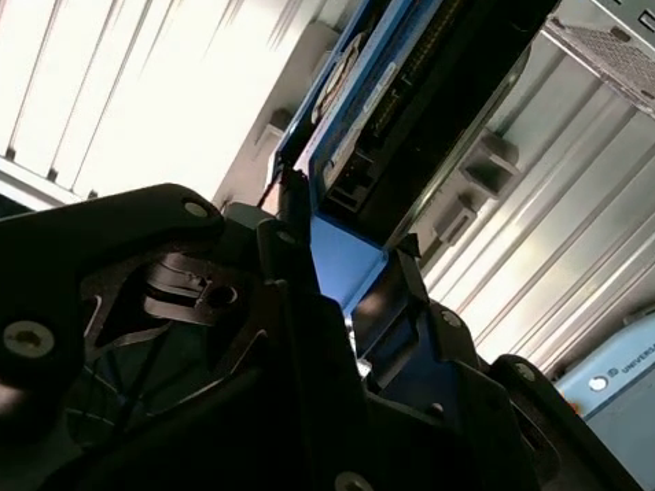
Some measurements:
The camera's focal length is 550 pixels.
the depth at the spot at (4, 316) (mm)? 66 mm.
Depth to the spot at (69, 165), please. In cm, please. Looks like 47.6 cm.
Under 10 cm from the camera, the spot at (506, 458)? yes
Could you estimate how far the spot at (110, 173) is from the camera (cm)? Roughly 48.0 cm.
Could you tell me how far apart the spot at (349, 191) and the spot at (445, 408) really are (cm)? Just about 6.4 cm.
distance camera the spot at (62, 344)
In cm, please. The depth is 6.7 cm.
